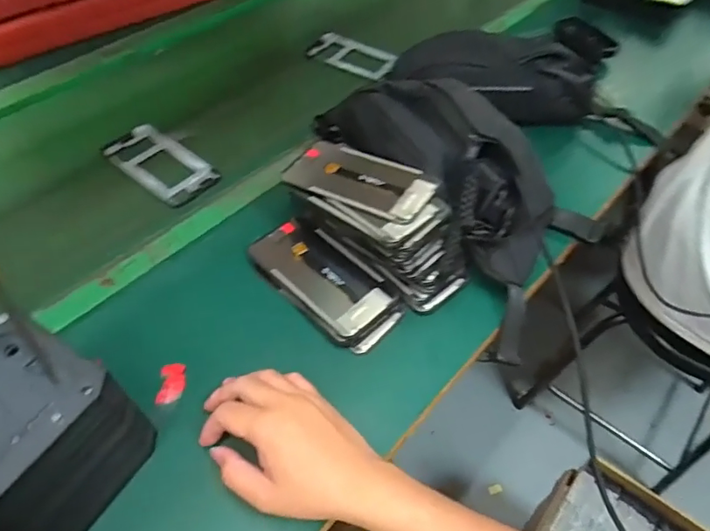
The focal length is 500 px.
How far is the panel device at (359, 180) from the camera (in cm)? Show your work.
Endpoints: (296, 159), (426, 203)
Actual size ≈ 14.1 cm
Size in pixels = √((426 − 296)² + (203 − 159)²) = 137 px
Distance from the camera = focal length × actual size ÷ size in pixels = 500 × 14.1 ÷ 137 = 51.5 cm
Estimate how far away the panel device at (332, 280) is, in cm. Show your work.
Endpoints: (264, 236), (375, 322)
Actual size ≈ 14.4 cm
Size in pixels = √((375 − 264)² + (322 − 236)²) = 140 px
Distance from the camera = focal length × actual size ÷ size in pixels = 500 × 14.4 ÷ 140 = 51.4 cm
